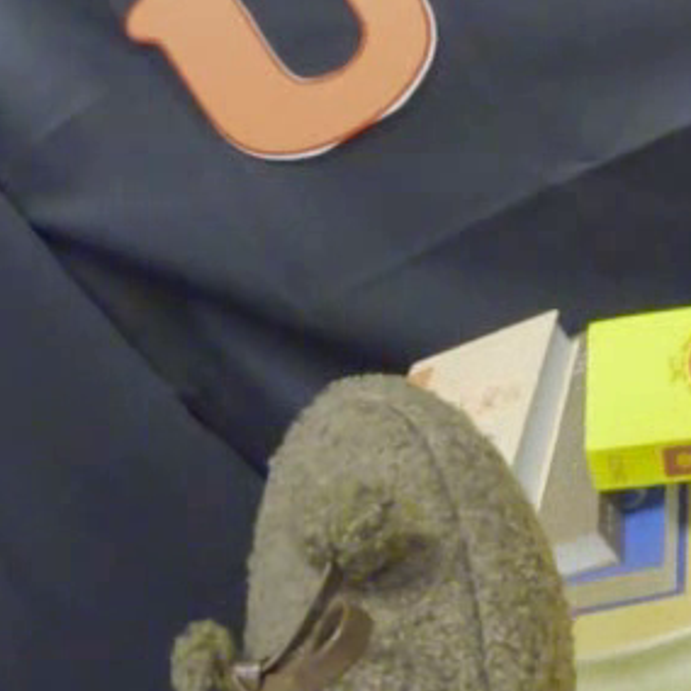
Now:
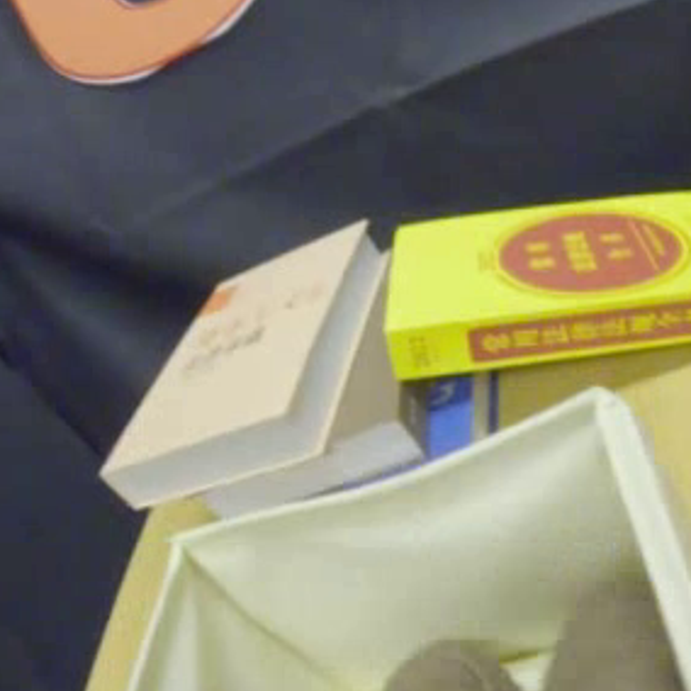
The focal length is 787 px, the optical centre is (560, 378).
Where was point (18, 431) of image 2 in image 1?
[218, 492]
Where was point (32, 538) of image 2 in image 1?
[229, 583]
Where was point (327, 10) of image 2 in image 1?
[500, 84]
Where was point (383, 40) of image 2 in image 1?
[563, 115]
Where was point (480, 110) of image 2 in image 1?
[666, 184]
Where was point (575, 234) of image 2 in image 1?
out of view
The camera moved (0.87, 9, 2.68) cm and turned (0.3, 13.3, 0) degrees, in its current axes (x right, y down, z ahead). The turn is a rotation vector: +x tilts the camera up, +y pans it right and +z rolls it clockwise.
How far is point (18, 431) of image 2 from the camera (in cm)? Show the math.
Same point in image 1: (218, 492)
Lens distortion: too large to triangulate
Depth ≈ 81.6 cm
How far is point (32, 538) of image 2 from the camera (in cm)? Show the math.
Same point in image 1: (229, 583)
Lens distortion: too large to triangulate
Depth ≈ 80.5 cm
